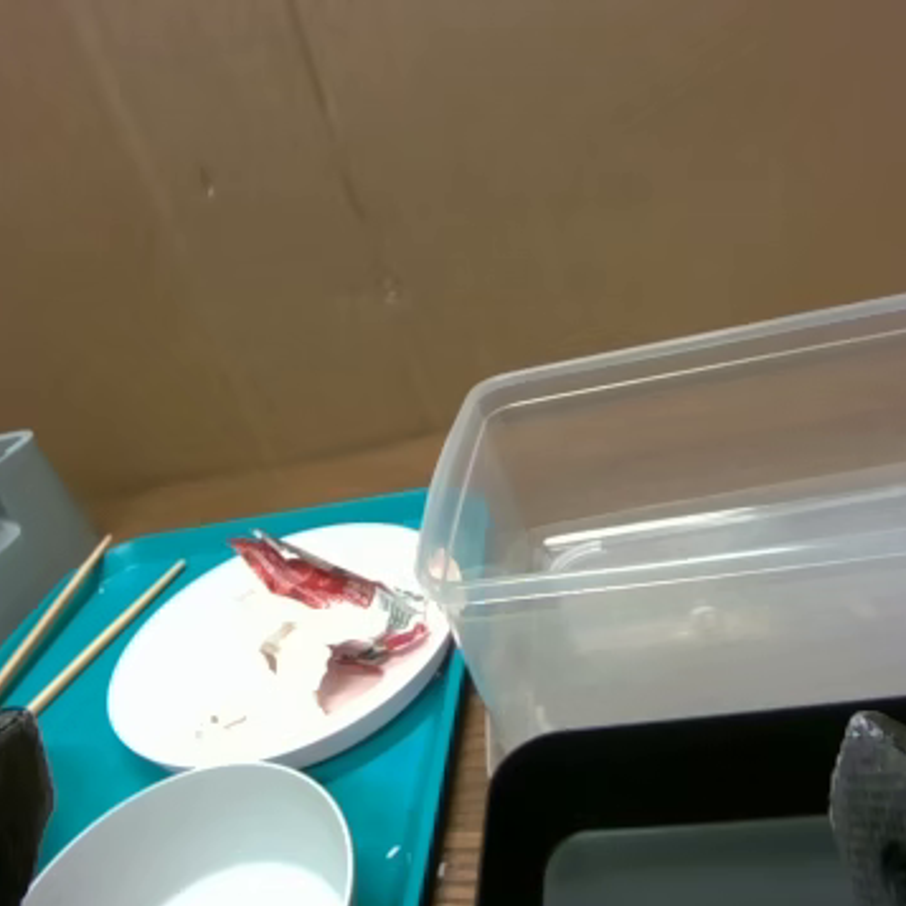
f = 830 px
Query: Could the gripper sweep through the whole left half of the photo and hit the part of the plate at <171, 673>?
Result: Yes
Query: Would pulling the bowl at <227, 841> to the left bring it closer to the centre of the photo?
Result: No
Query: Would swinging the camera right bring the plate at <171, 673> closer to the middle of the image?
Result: No
